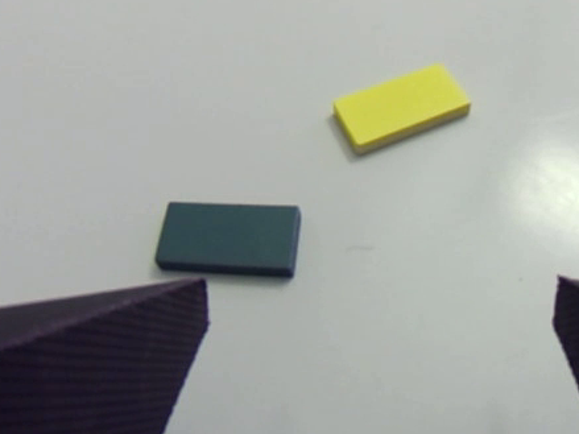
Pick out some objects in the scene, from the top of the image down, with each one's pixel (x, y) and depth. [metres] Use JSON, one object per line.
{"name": "yellow plastic piece", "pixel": [376, 116], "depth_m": 0.196}
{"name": "dark green block", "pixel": [239, 239], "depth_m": 0.171}

